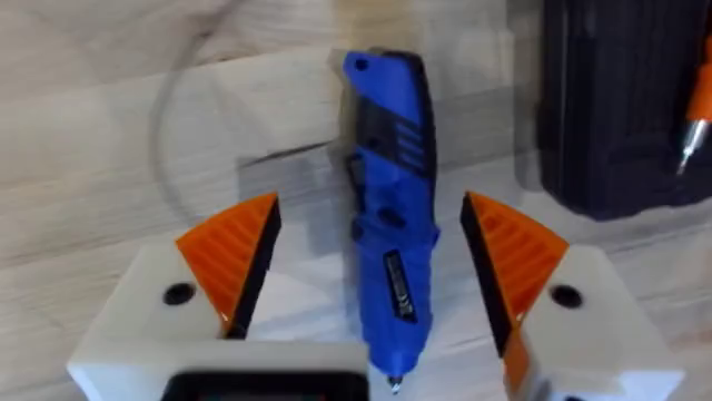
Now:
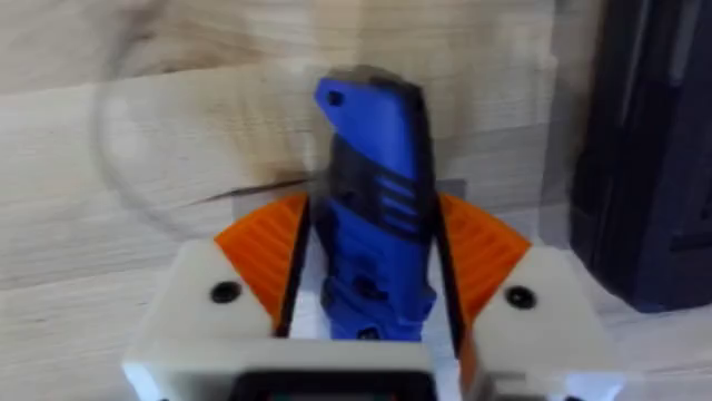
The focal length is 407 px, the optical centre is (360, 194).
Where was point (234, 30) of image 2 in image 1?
[271, 26]
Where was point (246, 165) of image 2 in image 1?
[281, 132]
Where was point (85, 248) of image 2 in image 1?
[155, 209]
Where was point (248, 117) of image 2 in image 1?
[283, 93]
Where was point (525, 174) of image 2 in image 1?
[499, 127]
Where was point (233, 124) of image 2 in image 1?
[271, 99]
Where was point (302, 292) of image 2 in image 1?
[330, 236]
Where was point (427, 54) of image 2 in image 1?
[416, 36]
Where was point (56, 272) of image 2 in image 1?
[131, 231]
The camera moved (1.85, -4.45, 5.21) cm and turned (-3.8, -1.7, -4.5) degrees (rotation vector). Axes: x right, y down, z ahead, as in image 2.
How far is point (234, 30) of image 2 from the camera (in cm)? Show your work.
Match in image 1: (271, 26)
Lens distortion: small
Corrected for the turn = (271, 26) rotated by (3.8, 1.7, 4.5) degrees = (296, -12)
Parallax in x = 296 - 234 = 62 px
Pixels from centre = 296 - 360 = -64 px
Depth = (focal length · move right - pixels from centre · move ahead) / parallax = (407 · 1.85 - (-64) · 5.21) / 62 = (752.95 - (-333.44)) / 62 = 1086.39 / 62 = 17.5 cm
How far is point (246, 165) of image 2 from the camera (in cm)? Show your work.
Match in image 1: (281, 132)
Lens distortion: small
Corrected for the turn = (281, 132) rotated by (3.8, 1.7, 4.5) degrees = (299, 99)
Parallax in y = 99 - 165 = -66 px
Pixels from centre = 99 - 194 = -95 px
Depth = (focal length · move down - pixels from centre · move ahead) / parallax = (407 · (-4.45) - (-95) · 5.21) / (-66) = (-1811.15 - (-494.95)) / (-66) = -1316.2 / (-66) = 19.9 cm
